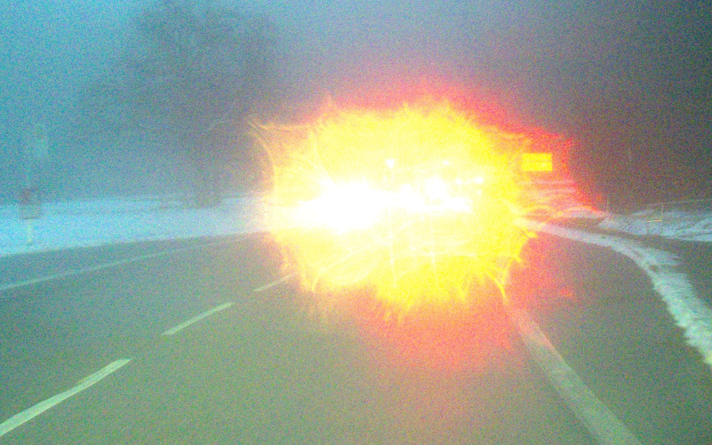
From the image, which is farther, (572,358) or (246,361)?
(572,358)

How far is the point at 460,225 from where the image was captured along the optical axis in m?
43.4

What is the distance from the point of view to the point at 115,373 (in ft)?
36.7

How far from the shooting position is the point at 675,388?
453 inches

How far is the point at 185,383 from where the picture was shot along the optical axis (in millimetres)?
10780

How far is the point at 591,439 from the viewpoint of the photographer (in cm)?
892

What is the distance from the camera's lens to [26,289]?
19.3 m

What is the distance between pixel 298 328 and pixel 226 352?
2.50 metres

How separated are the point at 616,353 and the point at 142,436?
6363mm

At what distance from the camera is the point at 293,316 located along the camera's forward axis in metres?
16.4

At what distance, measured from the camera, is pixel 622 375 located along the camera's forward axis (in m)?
12.3

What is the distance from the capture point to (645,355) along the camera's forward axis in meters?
13.9

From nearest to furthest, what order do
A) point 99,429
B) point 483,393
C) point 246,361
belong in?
point 99,429
point 483,393
point 246,361

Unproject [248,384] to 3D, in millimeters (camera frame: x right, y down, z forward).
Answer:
(-821, 1228, 10825)

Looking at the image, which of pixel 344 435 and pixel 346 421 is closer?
pixel 344 435

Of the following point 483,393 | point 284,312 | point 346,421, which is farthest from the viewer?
point 284,312

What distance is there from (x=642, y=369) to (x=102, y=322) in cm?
605

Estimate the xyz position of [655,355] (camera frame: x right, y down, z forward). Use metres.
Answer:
(2.92, 1.29, 13.84)

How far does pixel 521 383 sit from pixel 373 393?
1.72 meters

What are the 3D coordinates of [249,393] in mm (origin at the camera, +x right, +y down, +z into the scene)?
(-764, 1223, 10197)

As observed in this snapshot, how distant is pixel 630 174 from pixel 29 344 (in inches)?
2297

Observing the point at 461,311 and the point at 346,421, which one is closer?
the point at 346,421

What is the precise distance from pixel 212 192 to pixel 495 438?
176 ft
